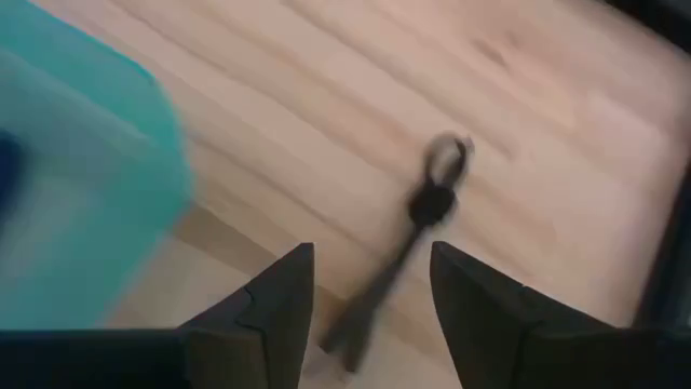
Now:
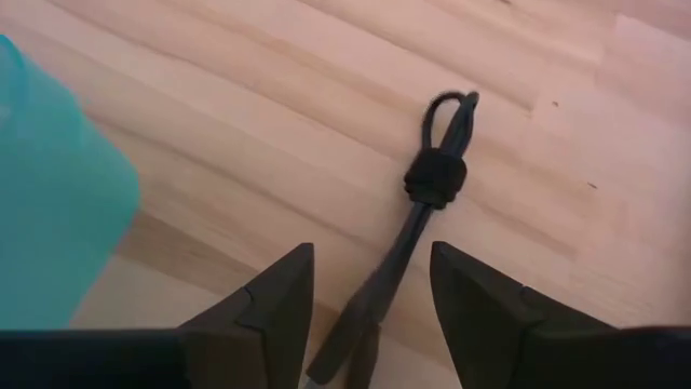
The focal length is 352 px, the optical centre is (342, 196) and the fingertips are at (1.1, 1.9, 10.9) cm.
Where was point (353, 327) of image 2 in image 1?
[356, 312]
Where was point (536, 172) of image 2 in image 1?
[510, 207]
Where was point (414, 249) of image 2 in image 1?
[406, 258]
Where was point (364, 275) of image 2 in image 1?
[363, 273]
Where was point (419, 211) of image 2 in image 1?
[414, 228]
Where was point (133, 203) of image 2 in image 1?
[185, 193]
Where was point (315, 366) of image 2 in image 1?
[325, 340]
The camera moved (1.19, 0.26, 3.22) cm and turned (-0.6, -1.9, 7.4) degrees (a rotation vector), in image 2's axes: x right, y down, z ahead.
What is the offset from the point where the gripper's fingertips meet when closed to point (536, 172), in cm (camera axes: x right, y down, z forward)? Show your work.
Match in image 1: (510, 207)
Lens distortion: small
With the camera's turn undone = (510, 207) rotated by (0.6, 1.9, -7.4) degrees = (524, 181)
Disparity in x = 524 - 536 = -12 px
Pixels from centre = 524 - 342 = 182 px
Depth = (focal length * move right - pixels from centre * move ahead) / disparity = (352 * 1.19 - 182 * 3.22) / (-12) = (418.88 - 586.04) / (-12) = -167.16 / (-12) = 13.9 cm
Right of the camera = (x - centre x) * depth / focal length = (536 - 342) * 13.9 / 352 = 7.7 cm
Down from the camera = (y - centre y) * depth / focal length = (172 - 196) * 13.9 / 352 = -0.9 cm
From the fingertips = (right, down, depth) - fingertips = (7.7, -0.9, 13.9) - (1.1, 1.9, 10.9) = (6.6, -2.8, 3.0) cm
Would the fingertips close on that exact spot? no
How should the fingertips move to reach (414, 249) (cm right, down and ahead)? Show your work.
Match in image 1: (406, 258)
Lens distortion: small, but the point shifts too little to triangulate reliably
Depth: about 12.6 cm
Right of the camera = (x - centre x) * depth / focal length = (414 - 342) * 12.6 / 352 = 2.6 cm
Down from the camera = (y - centre y) * depth / focal length = (249 - 196) * 12.6 / 352 = 1.9 cm
From the fingertips = (right, down, depth) - fingertips = (2.6, 1.9, 12.6) - (1.1, 1.9, 10.9) = (1.5, 0.0, 1.7) cm
Would the fingertips close on that exact spot? no
